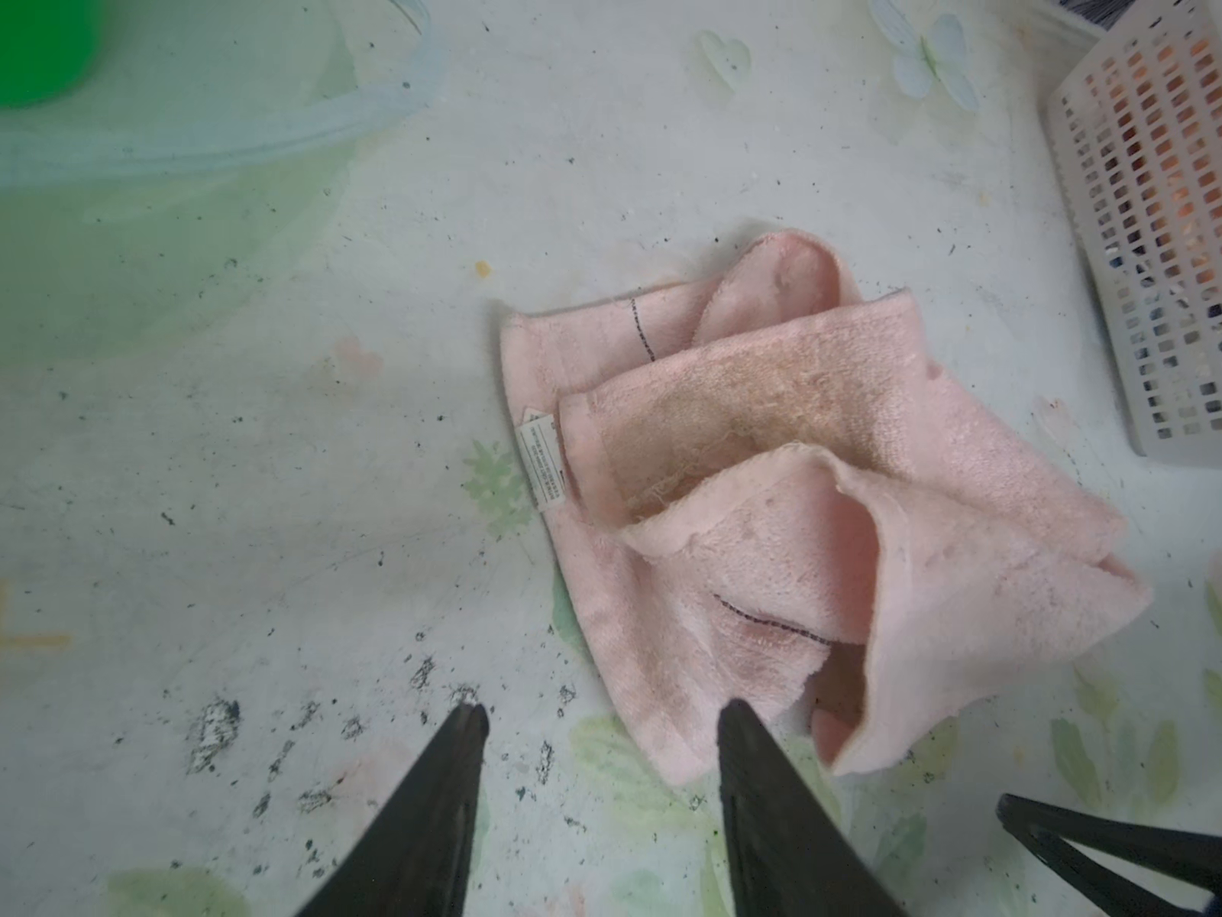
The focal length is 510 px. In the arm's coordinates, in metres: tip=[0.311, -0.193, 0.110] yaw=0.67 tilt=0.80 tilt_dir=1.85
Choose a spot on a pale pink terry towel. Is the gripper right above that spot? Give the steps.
Pale pink terry towel: pixel (807, 517)
Spot straight below the gripper: (497, 667)
Gap right in the picture ≈ 0.096 m
Gap up in the picture ≈ 0.047 m
Picture right, in the arm's axes = (cos(yaw), sin(yaw)) = (cos(0.67), sin(0.67)) = (0.784, 0.621)
Picture up, in the arm's axes = (-sin(yaw), cos(yaw)) = (-0.621, 0.784)
Move = gap right × picture right + gap up × picture up = 0.096 × (0.784, 0.621) + 0.047 × (-0.621, 0.784) = (0.046, 0.096) m
Goal = tip + move = (0.311, -0.193) + (0.046, 0.096) = (0.357, -0.097) m
Length of the move = √(0.046² + 0.096²) = 0.106 m
Lined up (within 0.02 m)? 0.106 ≥ 0.02, so no
